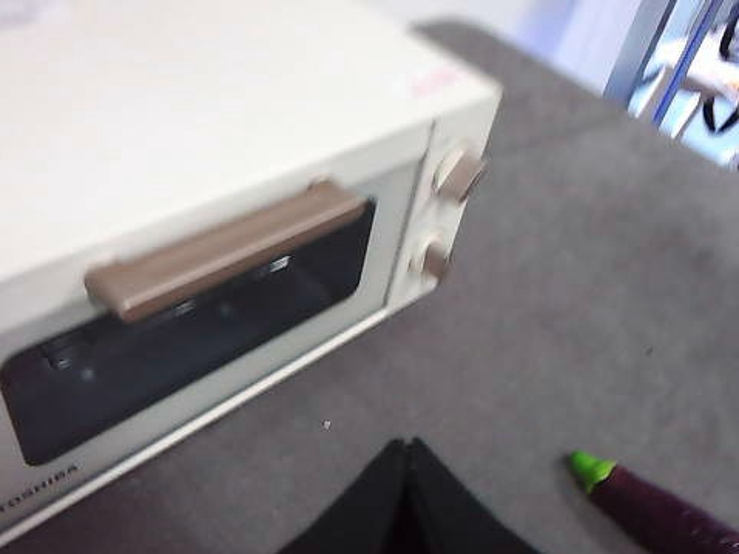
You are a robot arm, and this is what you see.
> How far do the arm's fingertips sit from the tan bar handle?
8.3 inches.
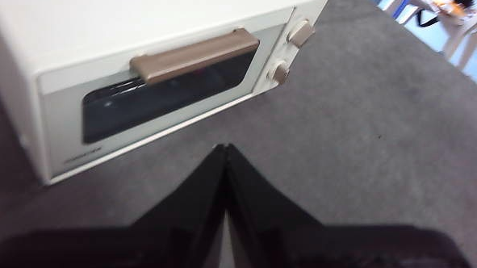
> How far do the arm's fingertips sit from the oven?
9.3 inches.
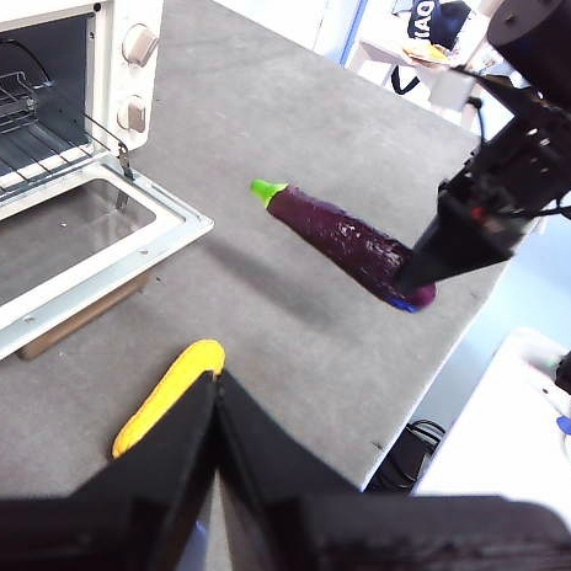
> How far do the arm's fingertips sit from the eggplant located at (x=343, y=240)?
13.1 inches.
